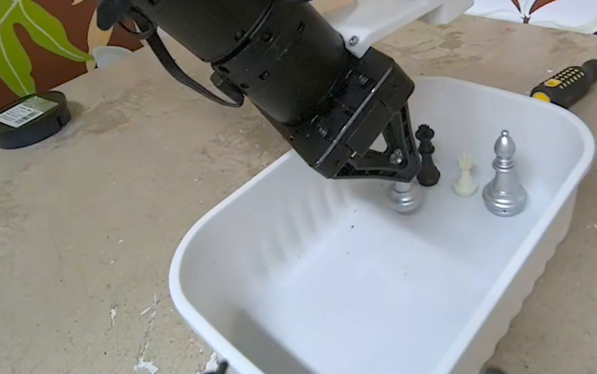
[INFO] lens-to-point (578, 75) distance (cm): 41.7
[INFO] point (453, 355) vs point (543, 90) farther: point (543, 90)
[INFO] closer one (point (78, 138), point (329, 79)): point (329, 79)
[INFO] est. distance point (93, 242) to point (578, 75) (cm): 42.5
[INFO] point (190, 11) observed depth (cm): 21.5
[INFO] point (93, 242) z-depth (cm): 42.5
